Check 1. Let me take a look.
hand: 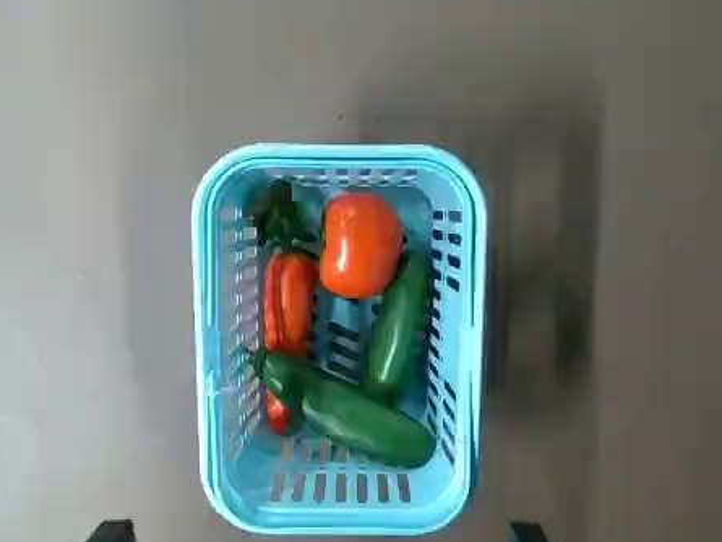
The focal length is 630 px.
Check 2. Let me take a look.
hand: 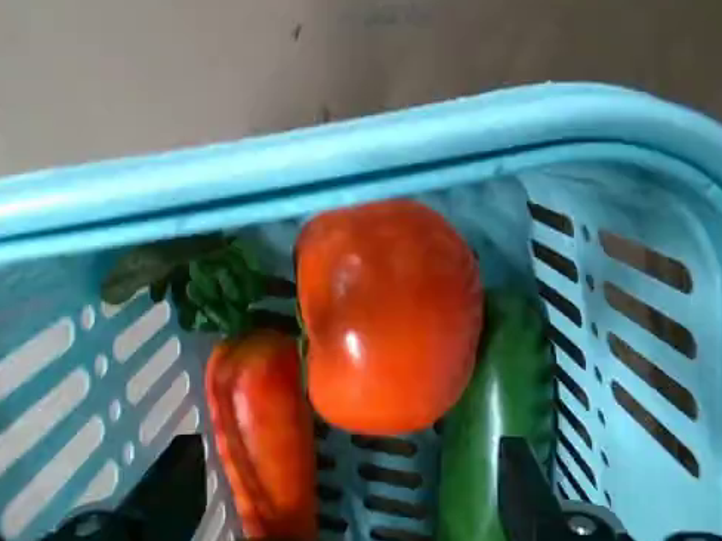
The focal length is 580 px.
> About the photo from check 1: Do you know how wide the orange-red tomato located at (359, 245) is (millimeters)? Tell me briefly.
That'd be about 66 millimetres.
